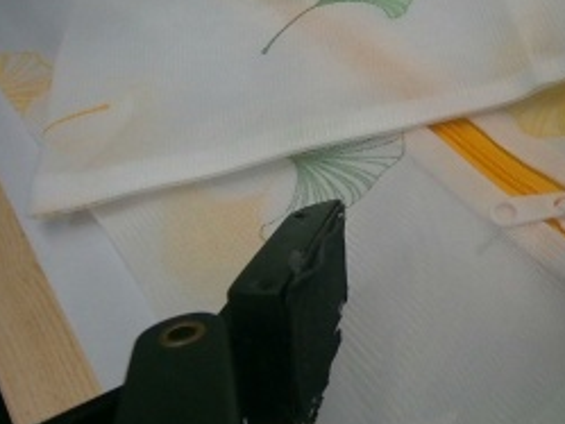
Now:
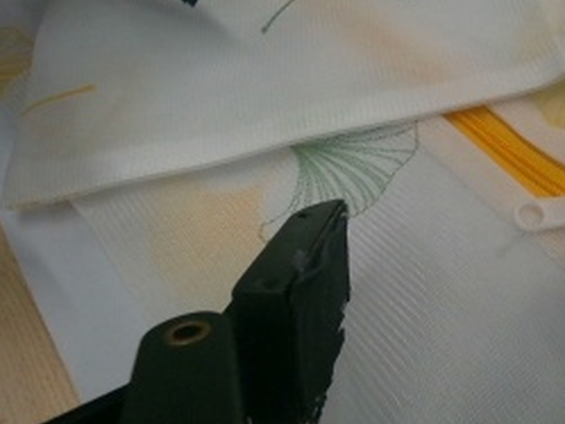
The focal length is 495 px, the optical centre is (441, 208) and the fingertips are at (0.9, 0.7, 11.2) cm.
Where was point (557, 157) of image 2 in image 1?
[529, 162]
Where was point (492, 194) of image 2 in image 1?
[471, 195]
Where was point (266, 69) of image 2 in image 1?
[266, 87]
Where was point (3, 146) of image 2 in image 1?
[26, 161]
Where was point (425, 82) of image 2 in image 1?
[411, 97]
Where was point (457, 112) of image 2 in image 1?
[440, 123]
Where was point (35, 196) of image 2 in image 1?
[57, 205]
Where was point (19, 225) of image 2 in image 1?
[42, 233]
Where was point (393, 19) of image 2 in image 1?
[382, 39]
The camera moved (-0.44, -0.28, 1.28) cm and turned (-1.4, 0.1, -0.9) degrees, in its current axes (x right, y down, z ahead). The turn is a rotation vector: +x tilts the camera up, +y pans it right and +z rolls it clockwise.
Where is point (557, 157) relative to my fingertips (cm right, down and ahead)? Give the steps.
Match in image 1: (529, 162)
Lens distortion: small
With the camera's turn undone = (529, 162) rotated by (1.4, -0.1, 0.9) degrees = (529, 151)
Shift in x = 529 − 557 = -28 px
Pixels from centre = 529 − 441 = 88 px
Depth = (focal length × move right − pixels from centre × move ahead) ÷ shift = (495 × (-0.44) − 88 × 1.28) ÷ (-28) = (-217.8 − 112.64) ÷ (-28) = -330.44 ÷ (-28) = 11.8 cm
Right of the camera = (x − centre x) × depth ÷ focal length = (557 − 441) × 11.8 ÷ 495 = 2.8 cm
Down from the camera = (y − centre y) × depth ÷ focal length = (157 − 208) × 11.8 ÷ 495 = -1.2 cm
Offset = (right, down, depth) − fingertips = (2.8, -1.2, 11.8) − (0.9, 0.7, 11.2) = (1.9, -1.9, 0.6) cm
Between the fingers? maybe
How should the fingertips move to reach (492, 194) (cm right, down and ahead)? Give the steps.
Match in image 1: (471, 195)
Lens distortion: small
With the camera's turn undone = (471, 195) rotated by (1.4, -0.1, 0.9) degrees = (470, 183)
Shift in x = 470 − 492 = -22 px
Pixels from centre = 470 − 441 = 29 px
Depth = (focal length × move right − pixels from centre × move ahead) ÷ shift = (495 × (-0.44) − 29 × 1.28) ÷ (-22) = (-217.8 − 37.12) ÷ (-22) = -254.92 ÷ (-22) = 11.6 cm
Right of the camera = (x − centre x) × depth ÷ focal length = (492 − 441) × 11.6 ÷ 495 = 1.2 cm
Down from the camera = (y − centre y) × depth ÷ focal length = (194 − 208) × 11.6 ÷ 495 = -0.3 cm
Offset = (right, down, depth) − fingertips = (1.2, -0.3, 11.6) − (0.9, 0.7, 11.2) = (0.3, -1.0, 0.4) cm
Between the fingers? maybe
